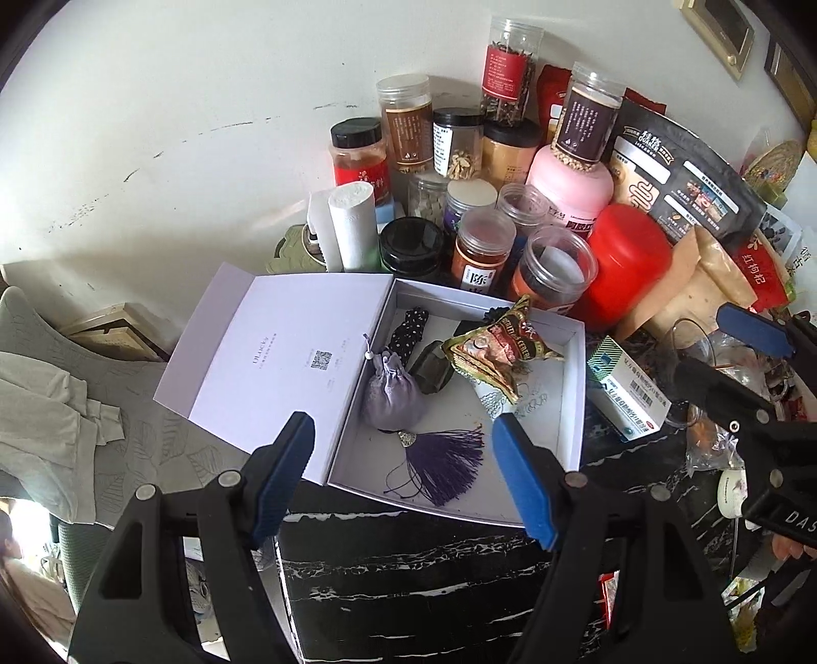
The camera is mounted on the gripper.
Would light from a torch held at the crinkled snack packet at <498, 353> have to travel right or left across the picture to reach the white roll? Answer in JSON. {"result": "left"}
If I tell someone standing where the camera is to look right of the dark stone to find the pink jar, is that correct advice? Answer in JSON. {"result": "yes"}
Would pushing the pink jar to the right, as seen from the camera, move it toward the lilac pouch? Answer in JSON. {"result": "no"}
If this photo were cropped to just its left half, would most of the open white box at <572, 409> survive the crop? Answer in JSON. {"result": "no"}
